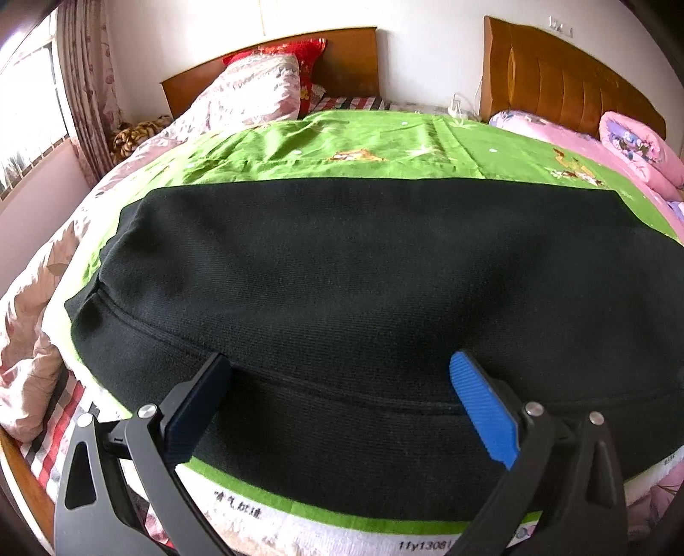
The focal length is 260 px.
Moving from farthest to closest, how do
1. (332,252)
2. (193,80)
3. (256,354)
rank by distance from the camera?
1. (193,80)
2. (332,252)
3. (256,354)

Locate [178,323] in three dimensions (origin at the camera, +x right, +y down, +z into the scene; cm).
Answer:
(-9.0, 2.3, 12.8)

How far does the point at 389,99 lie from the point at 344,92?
26.6 cm

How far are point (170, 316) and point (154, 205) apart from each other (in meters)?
0.132

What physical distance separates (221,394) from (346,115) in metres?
0.473

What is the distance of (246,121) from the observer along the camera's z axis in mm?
829

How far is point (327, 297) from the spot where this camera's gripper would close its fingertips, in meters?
0.028

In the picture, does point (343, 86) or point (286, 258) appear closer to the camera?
point (286, 258)

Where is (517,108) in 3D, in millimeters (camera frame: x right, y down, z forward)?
(974, -961, 975)

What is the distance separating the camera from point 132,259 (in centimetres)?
15.8

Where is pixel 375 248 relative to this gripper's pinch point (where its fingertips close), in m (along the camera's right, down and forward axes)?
(0.022, -0.056, 0.028)

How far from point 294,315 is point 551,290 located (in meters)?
0.155

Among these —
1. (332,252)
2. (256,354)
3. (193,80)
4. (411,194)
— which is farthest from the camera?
(193,80)

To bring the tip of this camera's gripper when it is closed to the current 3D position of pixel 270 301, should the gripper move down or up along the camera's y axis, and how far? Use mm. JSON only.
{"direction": "up", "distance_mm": 25}

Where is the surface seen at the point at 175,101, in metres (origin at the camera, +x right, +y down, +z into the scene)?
(-1.182, -1.304, 1.293)

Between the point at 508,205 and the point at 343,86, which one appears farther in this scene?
the point at 343,86

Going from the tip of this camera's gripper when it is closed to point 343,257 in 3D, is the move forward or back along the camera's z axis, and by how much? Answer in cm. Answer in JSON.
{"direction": "forward", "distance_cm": 2.5}

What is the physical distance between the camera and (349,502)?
3.09 inches

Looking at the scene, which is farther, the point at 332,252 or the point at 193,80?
the point at 193,80

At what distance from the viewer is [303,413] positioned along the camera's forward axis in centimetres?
10.1

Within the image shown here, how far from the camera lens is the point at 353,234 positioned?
0.551 ft

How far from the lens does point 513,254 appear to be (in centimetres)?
14.3

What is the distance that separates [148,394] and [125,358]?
0.113 ft

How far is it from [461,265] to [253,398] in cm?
12.8

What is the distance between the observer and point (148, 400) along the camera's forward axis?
97 millimetres

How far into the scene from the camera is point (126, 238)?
167 mm

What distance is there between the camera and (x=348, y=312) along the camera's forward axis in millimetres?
128
